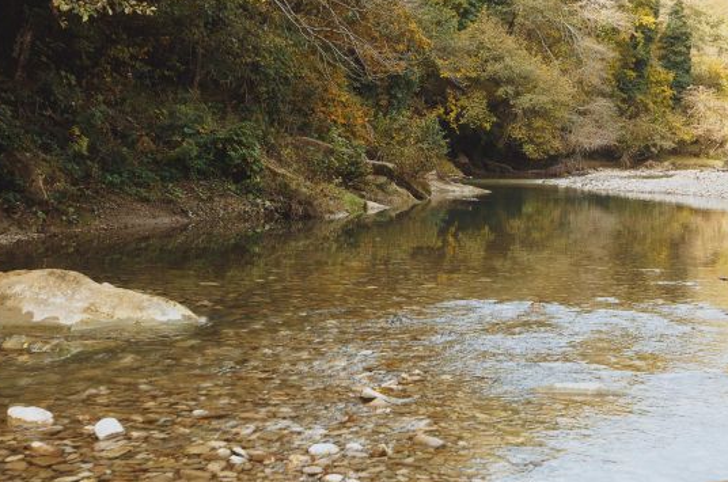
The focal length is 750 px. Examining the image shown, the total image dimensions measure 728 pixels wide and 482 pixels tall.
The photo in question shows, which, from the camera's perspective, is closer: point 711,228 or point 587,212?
point 711,228

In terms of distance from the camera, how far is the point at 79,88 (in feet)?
48.3

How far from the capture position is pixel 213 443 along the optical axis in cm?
378

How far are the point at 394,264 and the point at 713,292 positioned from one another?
4.08 metres

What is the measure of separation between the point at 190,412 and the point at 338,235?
979 centimetres

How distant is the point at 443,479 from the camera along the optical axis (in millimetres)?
3448

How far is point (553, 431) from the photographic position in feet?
13.4

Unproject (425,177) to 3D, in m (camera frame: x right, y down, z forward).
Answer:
(2.28, -2.35, 27.67)

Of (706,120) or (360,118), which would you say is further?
(706,120)

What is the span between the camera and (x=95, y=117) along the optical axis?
14.0 meters

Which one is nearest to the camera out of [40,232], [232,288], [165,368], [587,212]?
[165,368]

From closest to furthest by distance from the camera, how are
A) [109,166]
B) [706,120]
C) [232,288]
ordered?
[232,288] < [109,166] < [706,120]

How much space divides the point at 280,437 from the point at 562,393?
188 cm

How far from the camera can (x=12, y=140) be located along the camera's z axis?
38.4 feet

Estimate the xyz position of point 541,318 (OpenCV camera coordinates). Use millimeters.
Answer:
(1638, 715, 6971)

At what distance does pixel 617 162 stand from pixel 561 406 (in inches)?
1995

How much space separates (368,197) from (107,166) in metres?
8.73

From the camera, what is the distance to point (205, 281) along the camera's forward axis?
8.72m

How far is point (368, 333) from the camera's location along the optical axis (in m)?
6.30

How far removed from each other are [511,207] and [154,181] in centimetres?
1172

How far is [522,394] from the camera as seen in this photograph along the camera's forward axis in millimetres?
4688

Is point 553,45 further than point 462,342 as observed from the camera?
Yes

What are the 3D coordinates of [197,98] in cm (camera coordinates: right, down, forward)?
(-388, -333, 1745)
